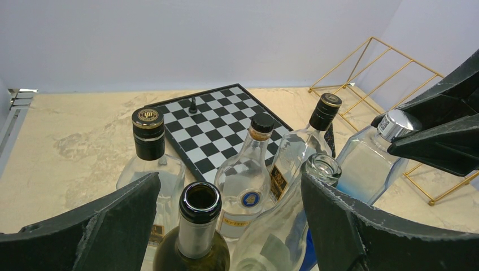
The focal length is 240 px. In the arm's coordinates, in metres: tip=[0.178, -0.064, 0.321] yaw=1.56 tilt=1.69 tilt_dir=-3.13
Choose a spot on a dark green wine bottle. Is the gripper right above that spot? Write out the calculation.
Dark green wine bottle: pixel (192, 249)
Going straight down, the gripper lands at: (223, 203)
Offset right in the image ~ -0.017 m
Offset up in the image ~ -0.012 m
Image right, in the arm's axes = (cos(yaw), sin(yaw)) = (cos(1.56), sin(1.56)) = (0.011, 1.000)
Image up, in the arm's axes = (-sin(yaw), cos(yaw)) = (-1.000, 0.011)
Move = offset right * image right + offset up * image up = -0.017 * (0.011, 1.000) + (-0.012) * (-1.000, 0.011) = (0.012, -0.017) m
New position = tip + move = (0.178, -0.064) + (0.012, -0.017) = (0.190, -0.081) m
Length of the move = sqrt(0.012**2 + (-0.017)**2) = 0.021 m
Lined up (within 0.02 m)? 0.021 >= 0.02, so no
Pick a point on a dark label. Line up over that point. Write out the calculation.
Dark label: pixel (278, 182)
Going straight down, the gripper lands at: (223, 203)
Offset right in the image ~ 0.109 m
Offset up in the image ~ 0.163 m
Image right, in the arm's axes = (cos(yaw), sin(yaw)) = (cos(1.56), sin(1.56)) = (0.011, 1.000)
Image up, in the arm's axes = (-sin(yaw), cos(yaw)) = (-1.000, 0.011)
Move = offset right * image right + offset up * image up = 0.109 * (0.011, 1.000) + 0.163 * (-1.000, 0.011) = (-0.162, 0.111) m
New position = tip + move = (0.178, -0.064) + (-0.162, 0.111) = (0.016, 0.047) m
Length of the move = sqrt((-0.162)**2 + 0.111**2) = 0.196 m
Lined up before the move (within 0.02 m)? 0.196 >= 0.02, so no
